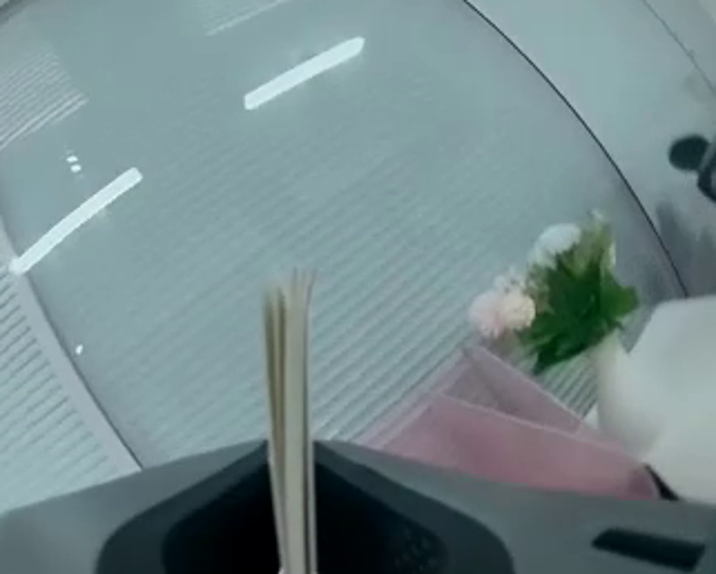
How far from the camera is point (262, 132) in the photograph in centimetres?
52.5

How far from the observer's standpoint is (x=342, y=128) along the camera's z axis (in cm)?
55.8

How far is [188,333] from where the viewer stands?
0.448 meters

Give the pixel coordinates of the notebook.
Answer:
(291, 429)

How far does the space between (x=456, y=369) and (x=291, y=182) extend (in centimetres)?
38.8

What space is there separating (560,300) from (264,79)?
1.978ft

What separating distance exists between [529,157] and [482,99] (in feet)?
0.495

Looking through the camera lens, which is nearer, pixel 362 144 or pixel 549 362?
pixel 549 362

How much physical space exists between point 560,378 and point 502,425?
347 millimetres

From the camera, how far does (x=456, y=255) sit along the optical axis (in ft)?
1.845

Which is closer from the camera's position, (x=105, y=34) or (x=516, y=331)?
(x=516, y=331)

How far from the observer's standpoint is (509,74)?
2.201ft

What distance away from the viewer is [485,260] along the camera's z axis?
57.4 centimetres

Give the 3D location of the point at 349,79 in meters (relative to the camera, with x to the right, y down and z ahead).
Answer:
(-0.006, -0.392, 0.579)

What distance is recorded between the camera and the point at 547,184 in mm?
637

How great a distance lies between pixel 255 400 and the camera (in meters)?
0.454

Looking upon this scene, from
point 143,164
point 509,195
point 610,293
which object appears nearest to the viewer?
point 610,293

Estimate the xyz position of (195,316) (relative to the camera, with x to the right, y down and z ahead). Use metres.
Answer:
(-0.237, 0.044, 0.454)
